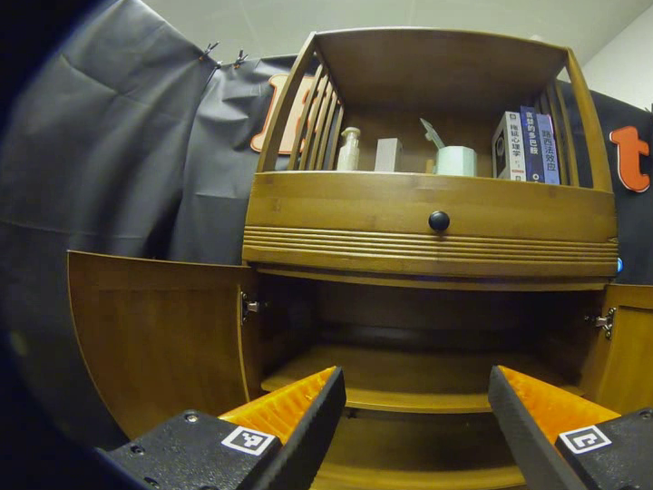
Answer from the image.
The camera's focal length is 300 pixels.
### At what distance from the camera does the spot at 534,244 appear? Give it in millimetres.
283

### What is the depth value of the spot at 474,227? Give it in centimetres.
31.0

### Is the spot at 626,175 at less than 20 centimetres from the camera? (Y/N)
N

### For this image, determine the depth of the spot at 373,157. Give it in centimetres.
72.8

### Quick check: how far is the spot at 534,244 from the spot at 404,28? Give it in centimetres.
53.1

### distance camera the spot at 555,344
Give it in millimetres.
388

